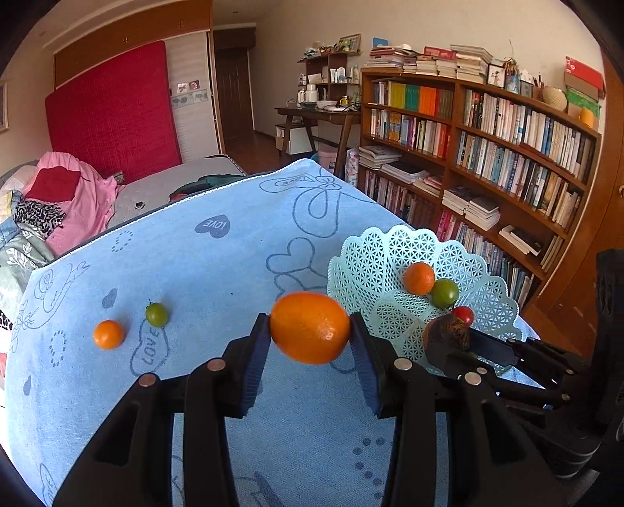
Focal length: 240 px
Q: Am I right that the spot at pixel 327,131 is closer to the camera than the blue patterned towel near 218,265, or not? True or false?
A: false
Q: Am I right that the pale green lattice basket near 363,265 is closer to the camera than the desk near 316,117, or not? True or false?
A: true
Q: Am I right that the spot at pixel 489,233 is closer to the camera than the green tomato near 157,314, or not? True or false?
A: false
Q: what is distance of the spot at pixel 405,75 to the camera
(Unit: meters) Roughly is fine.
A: 1.10 m
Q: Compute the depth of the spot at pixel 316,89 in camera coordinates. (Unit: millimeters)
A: 1949 mm
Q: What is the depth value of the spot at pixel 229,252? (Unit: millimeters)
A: 340 mm
